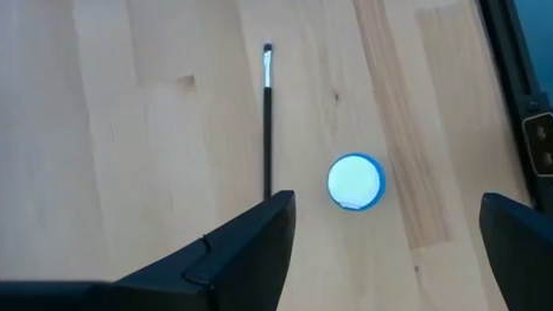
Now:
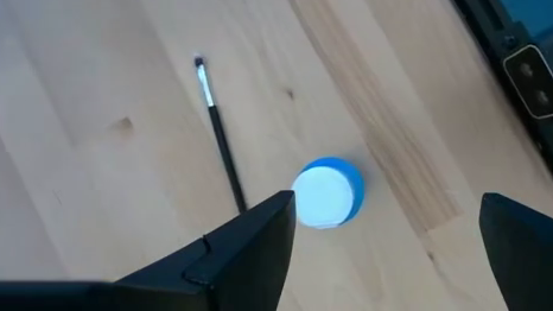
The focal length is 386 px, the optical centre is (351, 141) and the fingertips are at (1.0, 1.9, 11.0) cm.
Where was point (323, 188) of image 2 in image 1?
[357, 173]
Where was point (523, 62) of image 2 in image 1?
[540, 125]
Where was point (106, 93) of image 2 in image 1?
[181, 51]
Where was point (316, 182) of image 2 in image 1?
[353, 167]
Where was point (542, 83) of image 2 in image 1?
[551, 147]
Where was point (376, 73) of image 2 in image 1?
[414, 100]
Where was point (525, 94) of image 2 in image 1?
[534, 152]
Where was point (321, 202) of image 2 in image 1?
[351, 182]
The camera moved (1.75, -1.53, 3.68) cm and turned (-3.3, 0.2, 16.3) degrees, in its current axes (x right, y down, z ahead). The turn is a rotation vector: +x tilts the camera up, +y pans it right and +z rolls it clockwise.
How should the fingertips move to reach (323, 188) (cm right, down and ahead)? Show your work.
In image 1: (357, 173)
Lens distortion: small
With the camera's turn undone = (357, 173) rotated by (3.3, -0.2, -16.3) degrees = (361, 148)
Parallax in y = 148 - 188 = -40 px
Pixels from centre = 148 - 141 = 7 px
Depth = (focal length * move down - pixels from centre * move ahead) / parallax = (386 * (-1.53) - 7 * 3.68) / (-40) = (-590.58 - 25.76) / (-40) = -616.34 / (-40) = 15.4 cm
Right of the camera = (x - centre x) * depth / focal length = (323 - 351) * 15.4 / 386 = -1.1 cm
Down from the camera = (y - centre y) * depth / focal length = (188 - 141) * 15.4 / 386 = 1.9 cm
From the fingertips = (right, down, depth) - fingertips = (-1.1, 1.9, 15.4) - (1.0, 1.9, 11.0) = (-2.1, 0.0, 4.4) cm
Would the fingertips close on that exact spot? no
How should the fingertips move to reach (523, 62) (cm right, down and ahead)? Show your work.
In image 1: (540, 125)
Lens distortion: small
With the camera's turn undone = (540, 125) rotated by (3.3, -0.2, -16.3) degrees = (525, 50)
Parallax in y = 50 - 62 = -12 px
Pixels from centre = 50 - 141 = -91 px
Depth = (focal length * move down - pixels from centre * move ahead) / parallax = (386 * (-1.53) - (-91) * 3.68) / (-12) = (-590.58 - (-334.88)) / (-12) = -255.7 / (-12) = 21.3 cm
Right of the camera = (x - centre x) * depth / focal length = (523 - 351) * 21.3 / 386 = 9.5 cm
Down from the camera = (y - centre y) * depth / focal length = (62 - 141) * 21.3 / 386 = -4.4 cm
From the fingertips = (right, down, depth) - fingertips = (9.5, -4.4, 21.3) - (1.0, 1.9, 11.0) = (8.5, -6.3, 10.3) cm
Would the fingertips close on that exact spot? no
